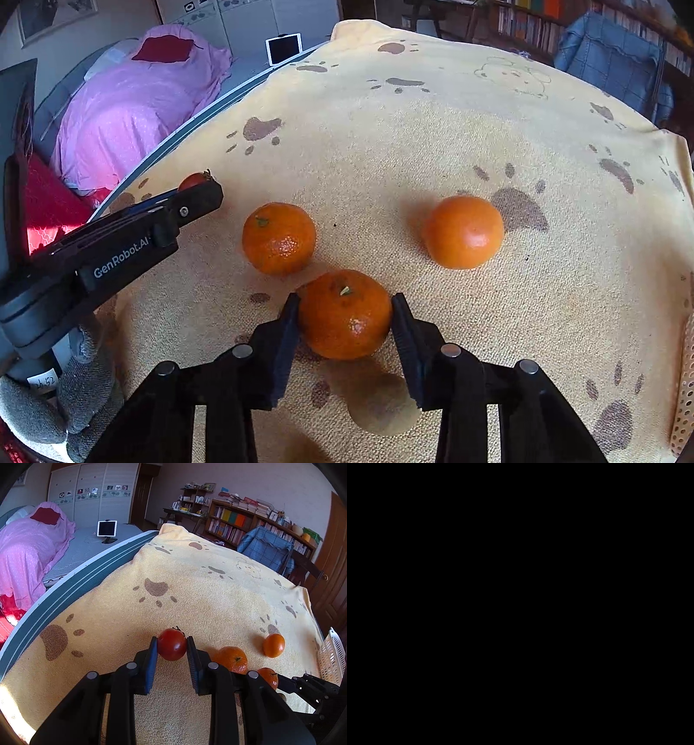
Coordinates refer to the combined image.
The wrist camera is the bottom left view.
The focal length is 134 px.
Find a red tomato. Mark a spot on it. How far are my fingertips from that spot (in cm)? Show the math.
Where the fingertips would meet: pixel (171, 641), depth ≈ 13.1 cm
Red tomato: pixel (172, 646), depth ≈ 10.8 cm
Forward = object depth - fingertip depth = 10.8 - 13.1 = -2.3 cm
Right of the fingertips ≈ 0.1 cm
Down from the fingertips ≈ -0.1 cm
Distance = sqrt(forward^2 + right^2 + down^2) = sqrt((-2.3)^2 + 0.1^2 + (-0.1)^2) = 2.3 cm
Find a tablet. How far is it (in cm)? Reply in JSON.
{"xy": [107, 529], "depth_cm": 105.6}
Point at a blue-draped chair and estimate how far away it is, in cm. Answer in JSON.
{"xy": [266, 549], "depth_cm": 101.6}
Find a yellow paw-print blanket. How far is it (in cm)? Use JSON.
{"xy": [195, 584], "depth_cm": 23.3}
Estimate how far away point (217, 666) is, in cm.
7.8
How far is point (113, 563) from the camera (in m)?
0.259
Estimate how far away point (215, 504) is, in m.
1.559
